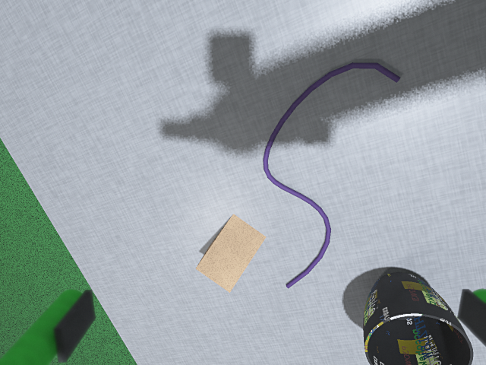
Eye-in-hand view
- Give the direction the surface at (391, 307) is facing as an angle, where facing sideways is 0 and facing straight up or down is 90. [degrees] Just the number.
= 2
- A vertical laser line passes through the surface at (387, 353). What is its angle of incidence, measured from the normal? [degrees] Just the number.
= 84
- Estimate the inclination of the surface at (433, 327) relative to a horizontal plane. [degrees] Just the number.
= 74
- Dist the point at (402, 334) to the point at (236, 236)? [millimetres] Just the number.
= 225
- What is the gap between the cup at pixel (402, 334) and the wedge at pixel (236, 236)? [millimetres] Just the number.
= 134
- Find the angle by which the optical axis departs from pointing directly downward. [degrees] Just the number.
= 25
